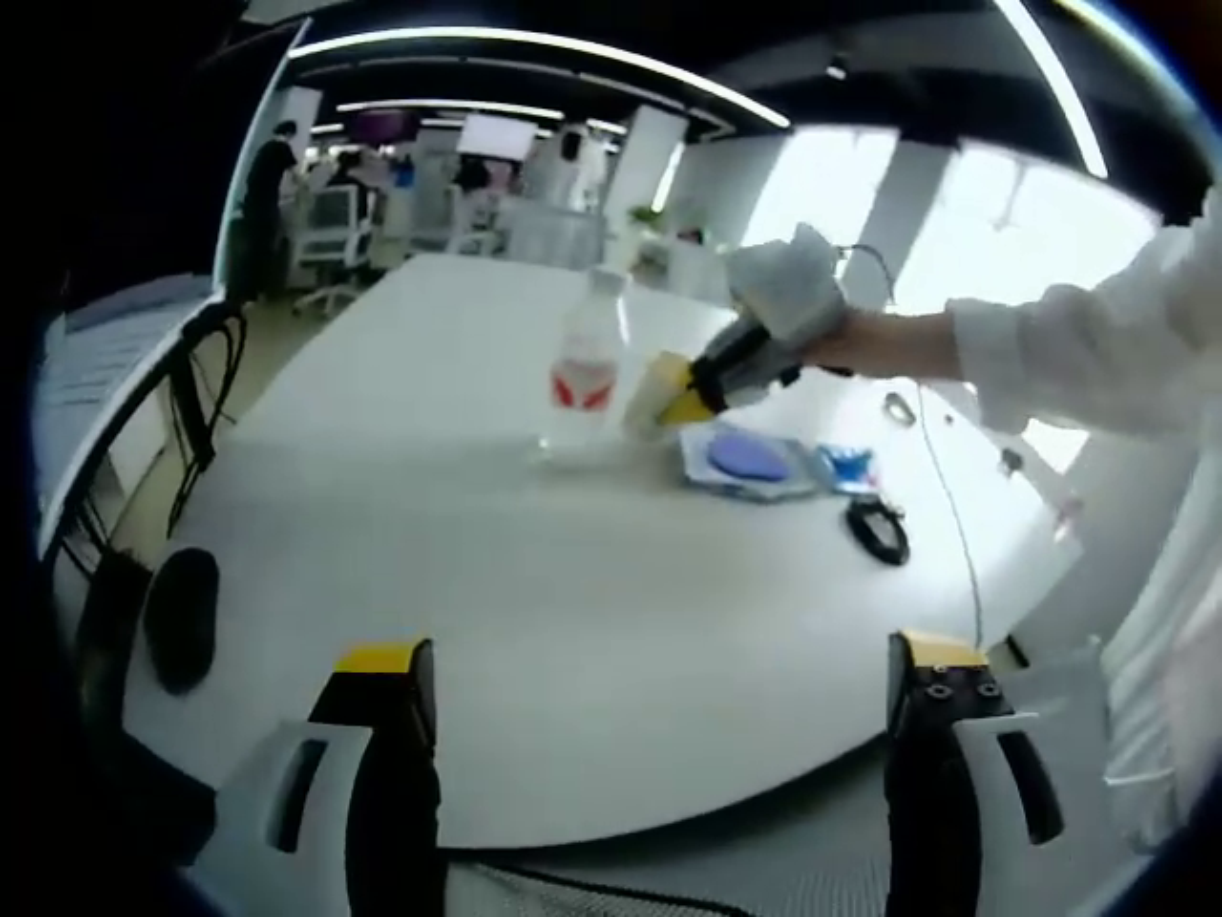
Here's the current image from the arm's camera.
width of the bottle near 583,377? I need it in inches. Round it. About 2 inches across.
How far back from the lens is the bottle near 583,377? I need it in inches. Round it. Approximately 12 inches.
